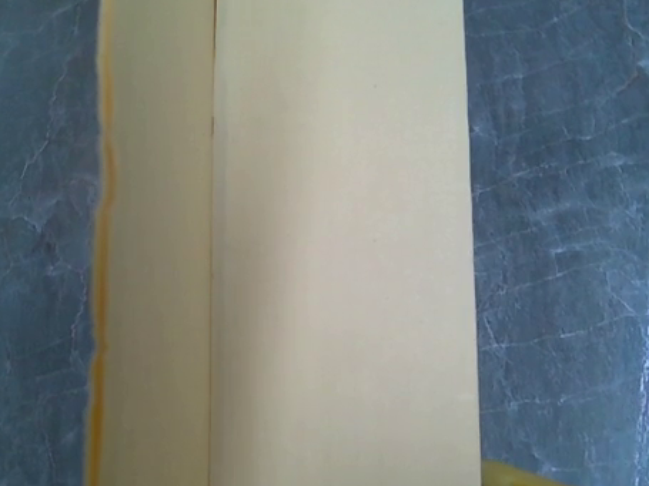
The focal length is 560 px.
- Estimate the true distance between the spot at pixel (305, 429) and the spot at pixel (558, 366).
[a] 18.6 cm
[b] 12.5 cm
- b
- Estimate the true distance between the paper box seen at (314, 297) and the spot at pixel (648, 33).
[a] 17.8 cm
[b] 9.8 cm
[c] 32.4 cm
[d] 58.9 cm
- a
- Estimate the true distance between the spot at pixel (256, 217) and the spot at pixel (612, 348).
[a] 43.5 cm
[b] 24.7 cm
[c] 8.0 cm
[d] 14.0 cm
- d
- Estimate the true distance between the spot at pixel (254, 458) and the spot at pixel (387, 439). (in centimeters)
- 1.7 cm
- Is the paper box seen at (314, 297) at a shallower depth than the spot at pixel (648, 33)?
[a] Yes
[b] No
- a
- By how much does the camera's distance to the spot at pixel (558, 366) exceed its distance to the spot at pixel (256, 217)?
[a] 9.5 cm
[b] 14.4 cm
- a
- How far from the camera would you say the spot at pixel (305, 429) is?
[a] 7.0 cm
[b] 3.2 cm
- a
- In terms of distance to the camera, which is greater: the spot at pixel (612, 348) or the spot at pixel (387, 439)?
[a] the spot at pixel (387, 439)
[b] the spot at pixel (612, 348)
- b
